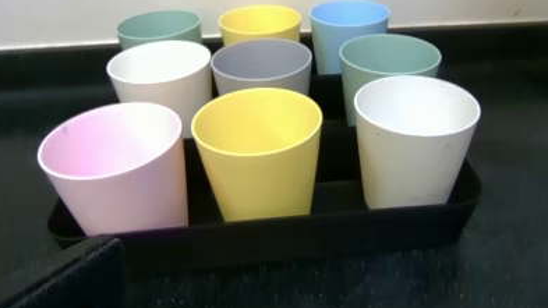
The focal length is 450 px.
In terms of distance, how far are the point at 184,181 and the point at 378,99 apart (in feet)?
0.436

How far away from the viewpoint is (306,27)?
0.471m

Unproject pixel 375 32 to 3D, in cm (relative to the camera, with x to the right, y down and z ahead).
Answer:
(8.9, -10.6, 38.4)

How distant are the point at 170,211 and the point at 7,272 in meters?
0.121

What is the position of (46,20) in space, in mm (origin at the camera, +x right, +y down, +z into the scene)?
(-229, -136, 474)

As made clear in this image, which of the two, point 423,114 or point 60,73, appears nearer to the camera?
point 423,114

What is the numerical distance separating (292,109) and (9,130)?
30.9cm

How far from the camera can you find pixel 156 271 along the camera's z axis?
284mm

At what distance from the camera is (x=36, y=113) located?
0.472 meters

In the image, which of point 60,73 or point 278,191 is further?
point 60,73

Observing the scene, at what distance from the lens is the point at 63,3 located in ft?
1.517

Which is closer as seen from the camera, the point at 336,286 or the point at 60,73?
the point at 336,286

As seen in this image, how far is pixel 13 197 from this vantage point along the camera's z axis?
1.202ft

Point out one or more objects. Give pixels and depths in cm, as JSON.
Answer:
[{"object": "black tray", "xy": [300, 236], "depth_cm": 26.9}]

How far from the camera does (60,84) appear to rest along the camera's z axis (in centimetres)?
50.3

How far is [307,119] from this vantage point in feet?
0.913

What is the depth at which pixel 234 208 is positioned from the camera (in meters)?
0.267

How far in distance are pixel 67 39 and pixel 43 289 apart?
461 mm
